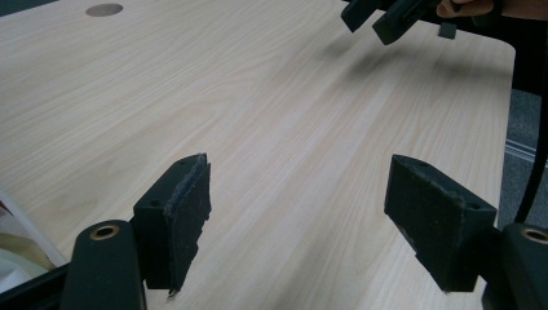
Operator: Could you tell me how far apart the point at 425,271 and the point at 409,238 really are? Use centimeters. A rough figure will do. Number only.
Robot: 10
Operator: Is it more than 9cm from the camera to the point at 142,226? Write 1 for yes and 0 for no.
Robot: 0
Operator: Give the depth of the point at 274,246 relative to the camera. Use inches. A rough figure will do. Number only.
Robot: 7
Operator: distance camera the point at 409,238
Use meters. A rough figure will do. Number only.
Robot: 0.09
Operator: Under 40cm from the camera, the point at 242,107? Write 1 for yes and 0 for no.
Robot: 1
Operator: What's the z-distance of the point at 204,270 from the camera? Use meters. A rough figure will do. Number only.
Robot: 0.16
